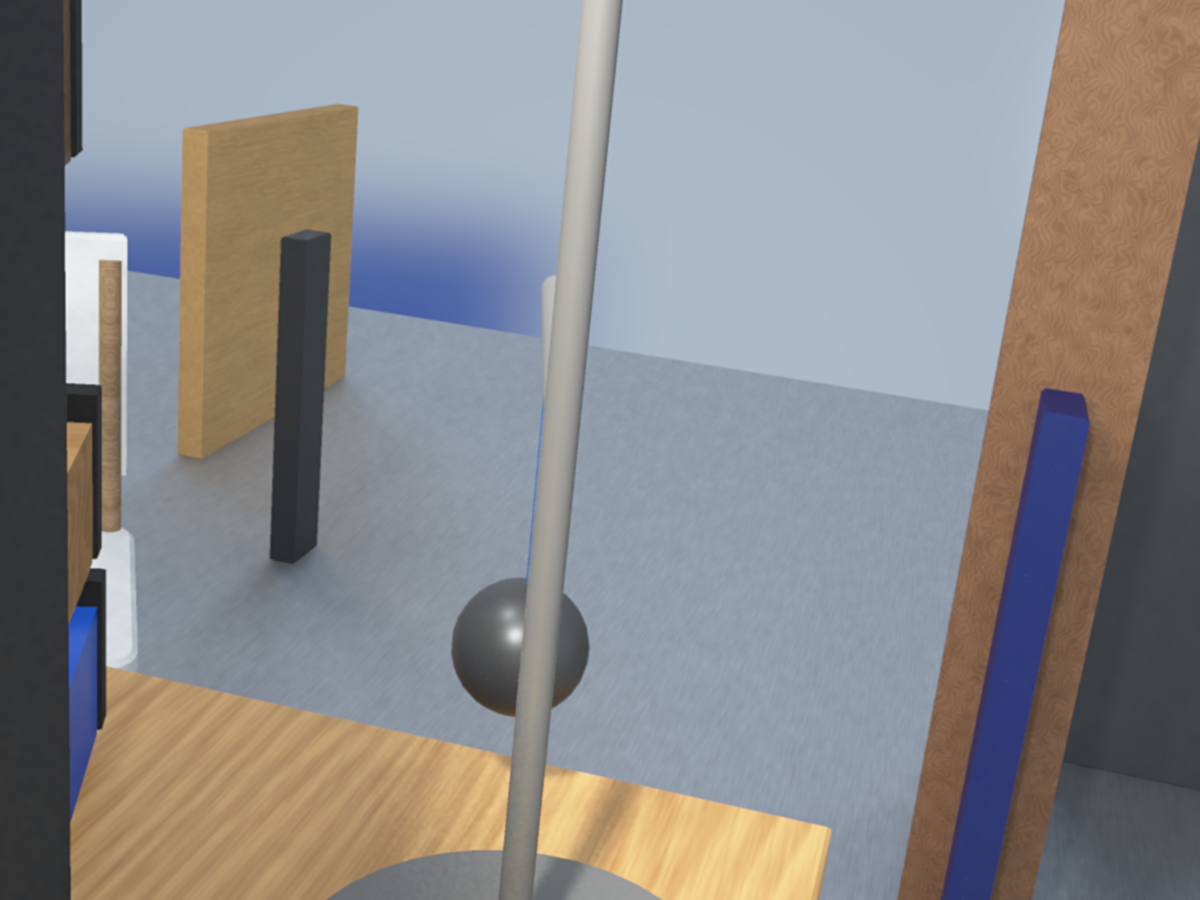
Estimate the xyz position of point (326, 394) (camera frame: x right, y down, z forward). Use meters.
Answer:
(-0.764, -0.155, 4.255)

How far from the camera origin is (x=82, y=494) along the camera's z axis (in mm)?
564

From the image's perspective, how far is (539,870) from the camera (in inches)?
22.23

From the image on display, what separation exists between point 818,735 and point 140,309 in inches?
122.81

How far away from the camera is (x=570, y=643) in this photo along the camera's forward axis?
0.573m

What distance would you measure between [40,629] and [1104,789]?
2.436m

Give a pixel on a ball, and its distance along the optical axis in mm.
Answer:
(500, 645), 565 mm

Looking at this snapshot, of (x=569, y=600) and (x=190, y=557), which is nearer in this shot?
(x=569, y=600)

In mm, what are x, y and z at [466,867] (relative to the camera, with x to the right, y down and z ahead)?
(-49, 154, 562)

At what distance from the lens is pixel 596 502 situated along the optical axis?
363.9cm

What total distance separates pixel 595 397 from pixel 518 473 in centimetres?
77.1

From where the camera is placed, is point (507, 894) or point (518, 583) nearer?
point (507, 894)

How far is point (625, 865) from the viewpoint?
0.598m

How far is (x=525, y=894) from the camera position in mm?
491

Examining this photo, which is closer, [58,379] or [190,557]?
[58,379]

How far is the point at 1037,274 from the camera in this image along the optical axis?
152.4 centimetres

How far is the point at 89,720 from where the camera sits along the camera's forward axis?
1.999 feet

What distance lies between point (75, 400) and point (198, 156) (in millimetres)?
3004
